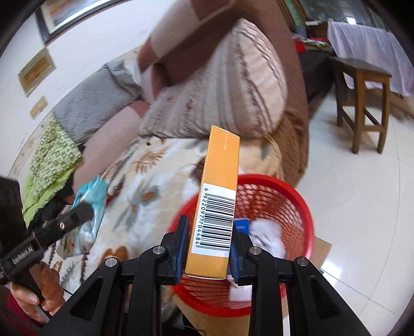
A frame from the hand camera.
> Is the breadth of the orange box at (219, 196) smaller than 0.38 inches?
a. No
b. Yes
a. No
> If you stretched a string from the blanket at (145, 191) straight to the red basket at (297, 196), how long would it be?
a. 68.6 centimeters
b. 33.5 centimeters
b. 33.5 centimeters
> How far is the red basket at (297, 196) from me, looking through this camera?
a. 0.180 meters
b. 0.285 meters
a. 0.180 meters
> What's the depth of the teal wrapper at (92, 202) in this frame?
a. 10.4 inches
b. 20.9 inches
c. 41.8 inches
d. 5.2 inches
d. 5.2 inches
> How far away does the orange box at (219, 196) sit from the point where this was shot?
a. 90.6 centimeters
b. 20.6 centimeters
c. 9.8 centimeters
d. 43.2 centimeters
c. 9.8 centimeters
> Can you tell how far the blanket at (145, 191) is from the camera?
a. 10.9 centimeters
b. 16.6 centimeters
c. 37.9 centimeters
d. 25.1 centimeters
c. 37.9 centimeters
